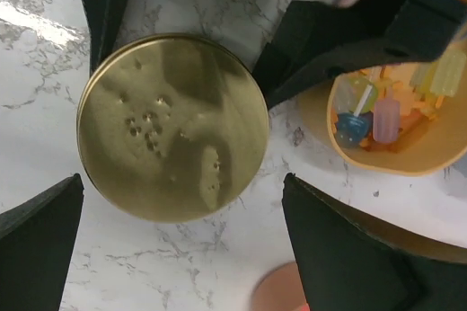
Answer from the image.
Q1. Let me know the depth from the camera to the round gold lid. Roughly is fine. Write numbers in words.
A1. Fifteen centimetres.

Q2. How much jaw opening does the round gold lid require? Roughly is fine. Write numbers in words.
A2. Eight centimetres.

